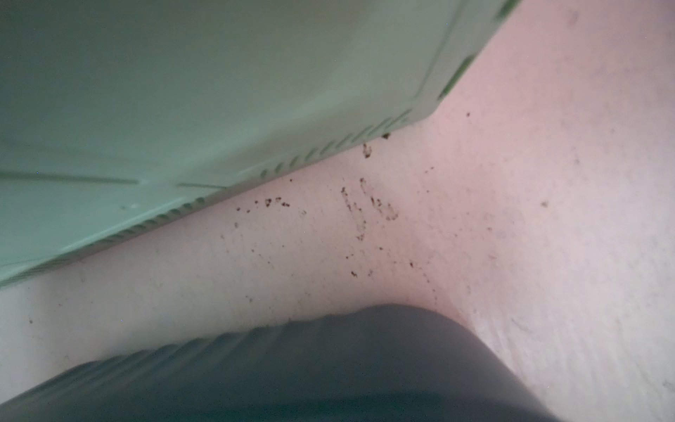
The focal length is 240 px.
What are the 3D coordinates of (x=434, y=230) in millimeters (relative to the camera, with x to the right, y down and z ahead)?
(43, 7, 94)

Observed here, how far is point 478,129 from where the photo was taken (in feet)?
0.29

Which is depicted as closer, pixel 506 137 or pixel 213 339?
pixel 506 137

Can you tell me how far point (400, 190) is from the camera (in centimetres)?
9.5

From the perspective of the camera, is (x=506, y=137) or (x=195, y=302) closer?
(x=506, y=137)

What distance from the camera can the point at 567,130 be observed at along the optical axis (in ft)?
0.28

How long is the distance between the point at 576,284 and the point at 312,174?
0.352ft

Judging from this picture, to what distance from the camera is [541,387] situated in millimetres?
92

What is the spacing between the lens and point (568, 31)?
8.2 cm

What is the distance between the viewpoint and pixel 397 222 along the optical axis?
9.6cm

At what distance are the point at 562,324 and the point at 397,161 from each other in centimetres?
8.4

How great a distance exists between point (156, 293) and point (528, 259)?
0.17m

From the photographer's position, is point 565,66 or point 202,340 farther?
point 202,340

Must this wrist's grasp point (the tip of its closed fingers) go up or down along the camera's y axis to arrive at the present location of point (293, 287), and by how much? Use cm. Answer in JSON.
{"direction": "up", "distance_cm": 1.9}

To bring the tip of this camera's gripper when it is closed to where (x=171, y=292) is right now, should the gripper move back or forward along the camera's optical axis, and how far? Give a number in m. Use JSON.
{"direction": "forward", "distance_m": 0.021}

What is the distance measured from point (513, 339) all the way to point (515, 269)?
0.085ft

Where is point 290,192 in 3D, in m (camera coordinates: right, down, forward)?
(-0.015, -0.007, 0.103)

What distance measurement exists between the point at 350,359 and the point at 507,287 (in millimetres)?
67

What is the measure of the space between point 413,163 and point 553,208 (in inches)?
2.05

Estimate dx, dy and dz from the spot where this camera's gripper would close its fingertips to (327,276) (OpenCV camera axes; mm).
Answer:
(0, -24, 7)

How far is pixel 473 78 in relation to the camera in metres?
0.09

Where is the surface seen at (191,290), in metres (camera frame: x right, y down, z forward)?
(-0.065, 0.036, 0.114)

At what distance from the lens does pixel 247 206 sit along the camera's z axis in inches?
4.22

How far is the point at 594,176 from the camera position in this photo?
0.08 metres

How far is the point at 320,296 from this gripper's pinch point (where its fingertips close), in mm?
18
